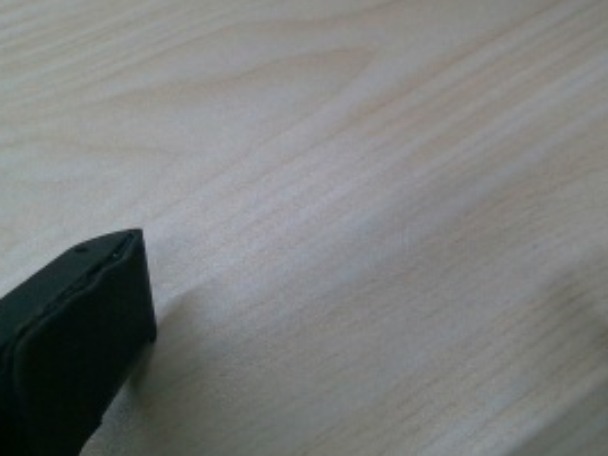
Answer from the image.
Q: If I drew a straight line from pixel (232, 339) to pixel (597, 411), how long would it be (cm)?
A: 7.0 cm
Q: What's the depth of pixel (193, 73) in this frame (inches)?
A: 5.1 in
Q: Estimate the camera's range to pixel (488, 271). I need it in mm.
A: 101 mm
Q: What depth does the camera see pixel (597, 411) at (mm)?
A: 87 mm
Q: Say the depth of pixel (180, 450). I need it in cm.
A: 9.1 cm
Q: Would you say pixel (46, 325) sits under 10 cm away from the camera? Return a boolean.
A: True
